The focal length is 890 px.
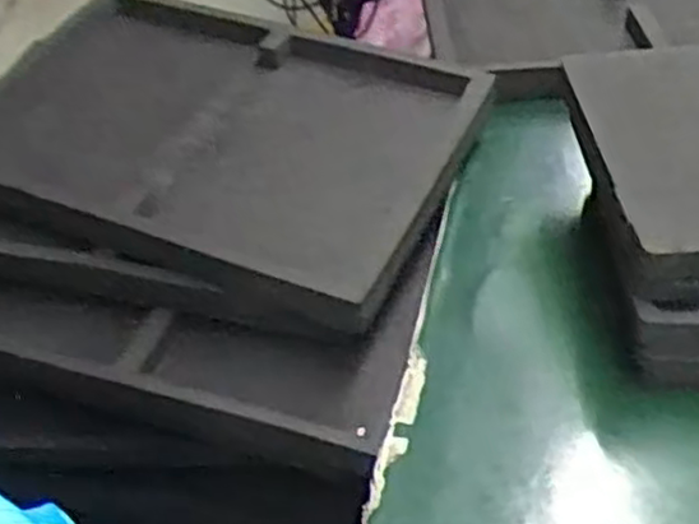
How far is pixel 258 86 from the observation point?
2.985 ft

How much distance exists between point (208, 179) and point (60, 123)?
0.608 feet

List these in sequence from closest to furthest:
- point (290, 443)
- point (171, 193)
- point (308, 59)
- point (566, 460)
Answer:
1. point (566, 460)
2. point (290, 443)
3. point (171, 193)
4. point (308, 59)

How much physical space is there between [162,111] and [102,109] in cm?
6.2

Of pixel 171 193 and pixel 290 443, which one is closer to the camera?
pixel 290 443

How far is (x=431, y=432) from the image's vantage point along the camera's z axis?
586 millimetres

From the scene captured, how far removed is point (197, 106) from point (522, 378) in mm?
444

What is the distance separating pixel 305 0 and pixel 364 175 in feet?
2.98

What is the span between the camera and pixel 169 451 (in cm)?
79.0

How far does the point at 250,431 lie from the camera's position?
697 mm

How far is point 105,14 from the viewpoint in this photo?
3.221ft

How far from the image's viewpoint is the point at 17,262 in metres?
0.77

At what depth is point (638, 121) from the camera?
28.01 inches

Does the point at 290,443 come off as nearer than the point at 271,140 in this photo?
Yes

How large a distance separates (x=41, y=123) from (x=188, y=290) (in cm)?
26.0

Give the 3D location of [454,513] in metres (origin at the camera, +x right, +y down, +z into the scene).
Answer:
(0.063, 0.150, 0.538)

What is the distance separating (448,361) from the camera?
0.63 meters

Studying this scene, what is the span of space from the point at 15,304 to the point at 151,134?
20.2 centimetres

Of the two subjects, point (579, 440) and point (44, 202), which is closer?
point (579, 440)

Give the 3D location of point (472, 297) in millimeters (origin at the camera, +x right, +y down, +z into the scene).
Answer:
(93, 27, 680)

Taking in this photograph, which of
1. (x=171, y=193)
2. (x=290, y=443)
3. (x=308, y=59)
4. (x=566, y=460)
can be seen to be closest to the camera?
(x=566, y=460)

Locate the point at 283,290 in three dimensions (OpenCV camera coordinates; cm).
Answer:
(-5.0, 2.1, 67.3)

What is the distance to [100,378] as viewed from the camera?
2.332ft
